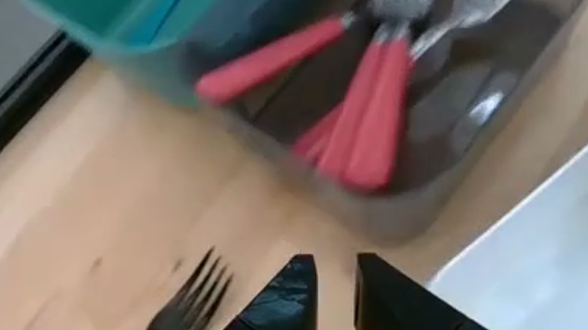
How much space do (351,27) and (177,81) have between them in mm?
103

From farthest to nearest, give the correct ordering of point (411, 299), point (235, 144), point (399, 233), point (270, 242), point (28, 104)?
point (28, 104)
point (235, 144)
point (270, 242)
point (399, 233)
point (411, 299)

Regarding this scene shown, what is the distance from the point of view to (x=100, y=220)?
307 mm

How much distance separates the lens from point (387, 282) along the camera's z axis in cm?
8.8

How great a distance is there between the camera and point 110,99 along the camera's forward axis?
350mm

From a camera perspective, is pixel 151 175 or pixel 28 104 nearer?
pixel 151 175

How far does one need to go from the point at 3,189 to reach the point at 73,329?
0.118 m

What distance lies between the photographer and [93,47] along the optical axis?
0.265 meters

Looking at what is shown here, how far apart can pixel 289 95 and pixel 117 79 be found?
0.428 feet

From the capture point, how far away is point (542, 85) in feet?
0.948

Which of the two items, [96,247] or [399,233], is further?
[96,247]

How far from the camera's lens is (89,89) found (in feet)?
1.176

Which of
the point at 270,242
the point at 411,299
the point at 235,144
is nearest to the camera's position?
the point at 411,299

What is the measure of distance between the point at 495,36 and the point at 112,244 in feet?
0.842

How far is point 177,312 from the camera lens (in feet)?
0.881

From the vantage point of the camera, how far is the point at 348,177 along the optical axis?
8.79 inches

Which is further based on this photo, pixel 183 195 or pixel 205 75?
pixel 183 195

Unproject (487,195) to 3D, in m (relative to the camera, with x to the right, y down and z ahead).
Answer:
(0.102, 0.017, 0.267)

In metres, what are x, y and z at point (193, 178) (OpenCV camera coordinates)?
(-0.062, 0.009, 0.307)

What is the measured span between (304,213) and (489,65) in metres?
0.136

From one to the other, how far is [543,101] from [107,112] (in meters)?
0.273

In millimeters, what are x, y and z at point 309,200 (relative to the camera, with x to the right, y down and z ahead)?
(8, 20, 281)

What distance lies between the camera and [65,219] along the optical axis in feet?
1.023
